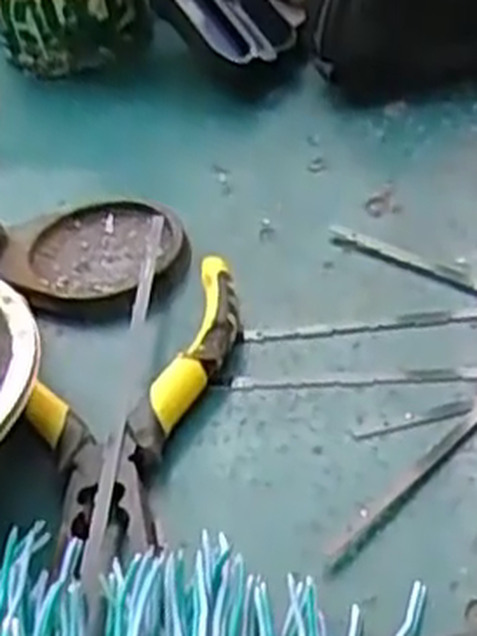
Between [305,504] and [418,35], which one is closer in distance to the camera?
[305,504]

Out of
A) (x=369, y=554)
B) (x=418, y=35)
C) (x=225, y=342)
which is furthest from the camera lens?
(x=418, y=35)

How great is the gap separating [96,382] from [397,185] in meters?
0.153

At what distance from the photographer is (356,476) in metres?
0.330

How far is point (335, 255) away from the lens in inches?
16.31

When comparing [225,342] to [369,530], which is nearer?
[369,530]

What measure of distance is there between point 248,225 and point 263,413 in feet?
0.351

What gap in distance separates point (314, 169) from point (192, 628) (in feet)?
0.791

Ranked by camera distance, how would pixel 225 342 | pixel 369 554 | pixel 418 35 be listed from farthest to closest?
pixel 418 35 > pixel 225 342 > pixel 369 554

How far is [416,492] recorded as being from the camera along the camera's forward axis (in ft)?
1.049

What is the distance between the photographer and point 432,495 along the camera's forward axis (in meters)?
0.318

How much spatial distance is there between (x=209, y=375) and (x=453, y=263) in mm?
108

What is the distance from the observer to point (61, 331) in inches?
16.14

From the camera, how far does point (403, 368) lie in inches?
14.26

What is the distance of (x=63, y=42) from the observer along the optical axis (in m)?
0.540

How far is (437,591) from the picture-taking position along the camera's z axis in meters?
0.292

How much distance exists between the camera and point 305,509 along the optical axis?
0.321 m

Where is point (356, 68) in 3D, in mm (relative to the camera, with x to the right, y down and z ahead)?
(55, -114, 481)

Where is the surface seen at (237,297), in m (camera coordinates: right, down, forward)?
(0.000, -0.008, 0.400)

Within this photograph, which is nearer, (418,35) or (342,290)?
(342,290)

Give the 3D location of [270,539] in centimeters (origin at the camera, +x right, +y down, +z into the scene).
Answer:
(1.0, 6.8, 31.3)

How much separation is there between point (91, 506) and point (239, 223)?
157 millimetres

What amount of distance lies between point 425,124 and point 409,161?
2.8 centimetres
